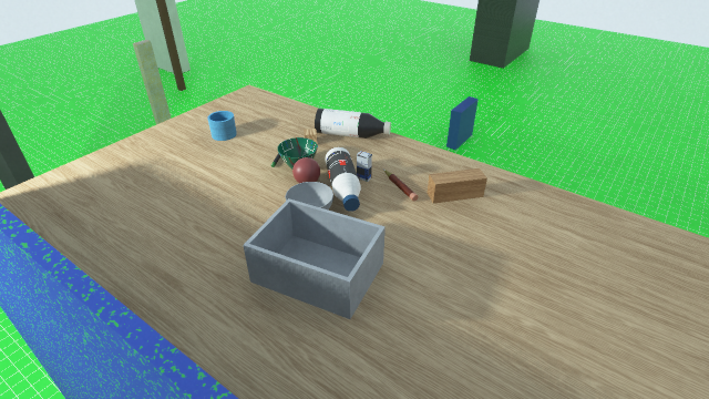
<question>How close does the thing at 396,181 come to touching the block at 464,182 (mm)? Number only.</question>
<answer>25</answer>
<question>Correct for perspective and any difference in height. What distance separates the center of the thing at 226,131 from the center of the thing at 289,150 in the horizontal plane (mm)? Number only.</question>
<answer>243</answer>
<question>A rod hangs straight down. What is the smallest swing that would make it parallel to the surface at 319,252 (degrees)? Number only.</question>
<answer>90</answer>
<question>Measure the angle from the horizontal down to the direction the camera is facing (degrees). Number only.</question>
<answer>37</answer>
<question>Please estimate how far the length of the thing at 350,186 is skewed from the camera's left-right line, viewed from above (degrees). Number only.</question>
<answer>79</answer>
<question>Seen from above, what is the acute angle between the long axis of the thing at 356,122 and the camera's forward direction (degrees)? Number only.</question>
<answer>76</answer>
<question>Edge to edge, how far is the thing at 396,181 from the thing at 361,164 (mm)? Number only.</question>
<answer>32</answer>
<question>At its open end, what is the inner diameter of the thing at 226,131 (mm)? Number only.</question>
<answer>52</answer>
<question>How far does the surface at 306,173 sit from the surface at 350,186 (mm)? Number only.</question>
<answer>104</answer>
